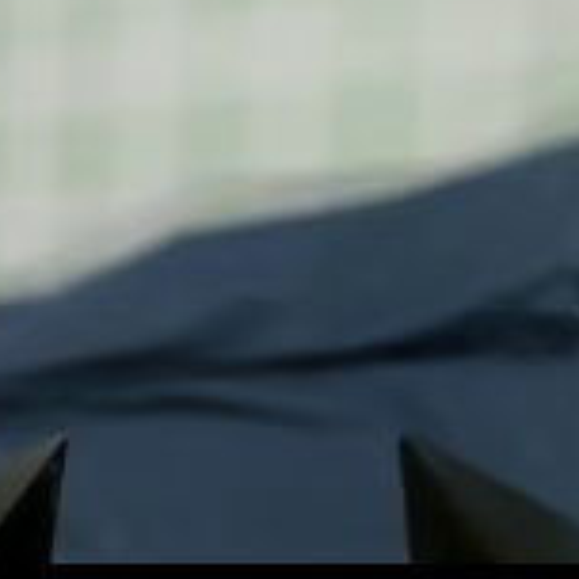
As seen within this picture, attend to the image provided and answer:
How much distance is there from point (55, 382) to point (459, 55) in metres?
0.22

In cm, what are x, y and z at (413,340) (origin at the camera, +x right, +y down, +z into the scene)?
(4.7, 2.0, 33.9)

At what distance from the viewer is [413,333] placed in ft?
1.10

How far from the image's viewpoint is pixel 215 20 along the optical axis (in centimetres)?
38.5

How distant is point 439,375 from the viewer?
0.34 metres

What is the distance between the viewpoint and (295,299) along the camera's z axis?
1.157 ft

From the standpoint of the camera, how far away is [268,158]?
0.38 meters

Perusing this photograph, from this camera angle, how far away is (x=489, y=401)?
0.33 m

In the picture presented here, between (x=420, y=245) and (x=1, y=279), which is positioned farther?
(x=1, y=279)

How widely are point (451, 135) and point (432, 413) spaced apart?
10.6 cm

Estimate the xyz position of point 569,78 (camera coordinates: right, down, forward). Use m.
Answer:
(0.098, -0.074, 0.314)

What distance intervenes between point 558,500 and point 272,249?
0.14m

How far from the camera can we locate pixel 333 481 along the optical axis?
34.8cm

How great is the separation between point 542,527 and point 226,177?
267 mm

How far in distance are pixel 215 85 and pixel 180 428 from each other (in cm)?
15.2

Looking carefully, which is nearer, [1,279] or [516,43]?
[516,43]

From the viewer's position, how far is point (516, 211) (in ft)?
1.06

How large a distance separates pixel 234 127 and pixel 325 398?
0.13 metres

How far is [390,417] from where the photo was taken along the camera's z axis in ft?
1.12

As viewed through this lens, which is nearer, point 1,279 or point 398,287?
point 398,287

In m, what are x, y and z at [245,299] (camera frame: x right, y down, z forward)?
(-0.018, 0.004, 0.358)
